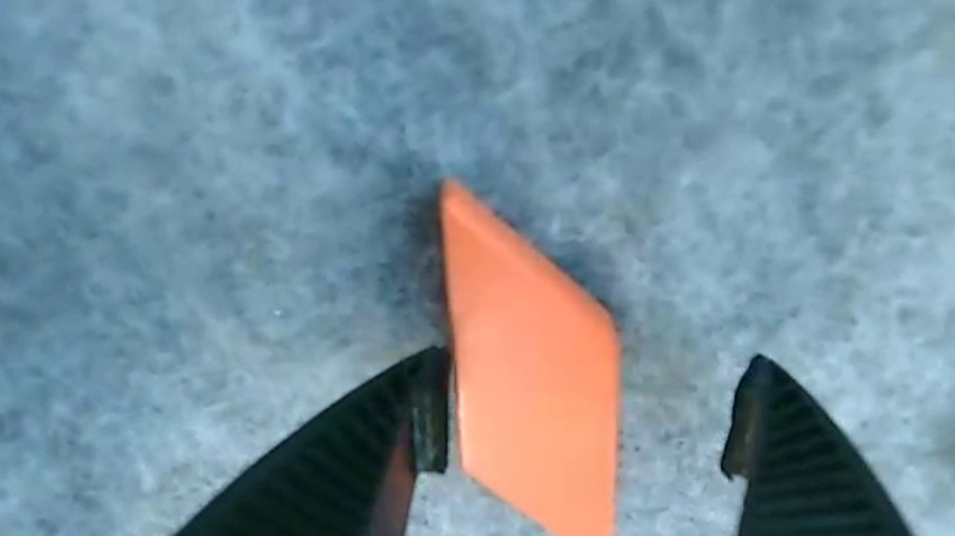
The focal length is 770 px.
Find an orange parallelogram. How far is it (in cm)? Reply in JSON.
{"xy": [537, 349], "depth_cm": 11.3}
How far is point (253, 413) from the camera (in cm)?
12.7
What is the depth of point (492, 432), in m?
0.119
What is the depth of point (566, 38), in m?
0.104
